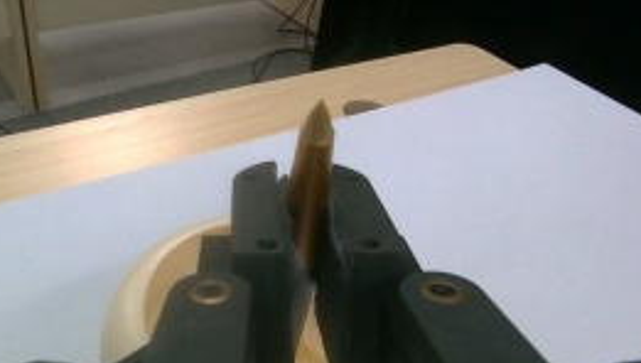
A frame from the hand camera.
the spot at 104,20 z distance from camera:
138.2 cm
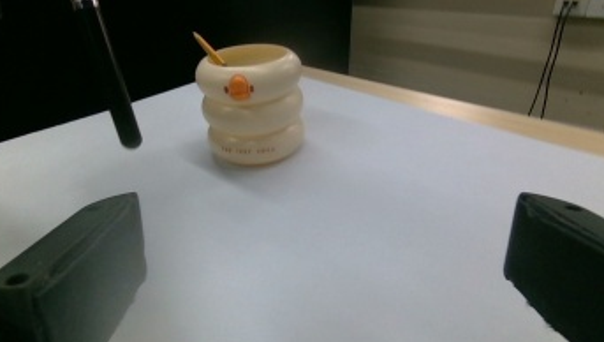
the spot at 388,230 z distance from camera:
28.5 cm
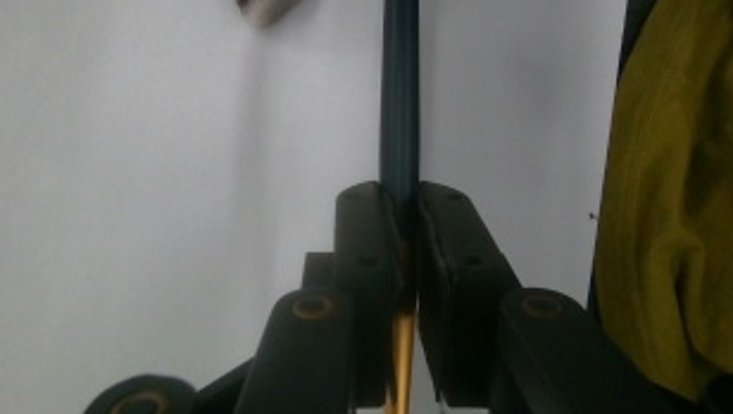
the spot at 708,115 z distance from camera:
24.9 cm
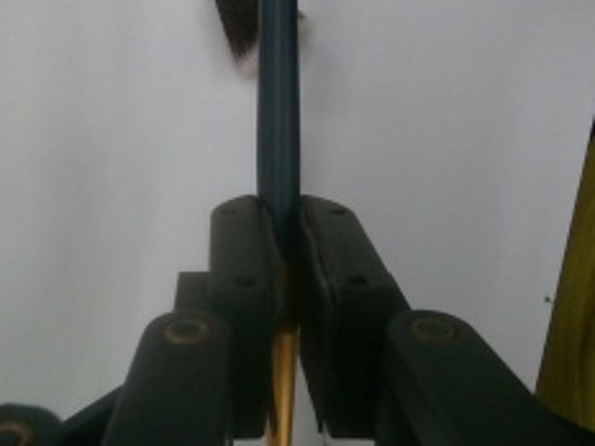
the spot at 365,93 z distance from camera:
18.8 cm
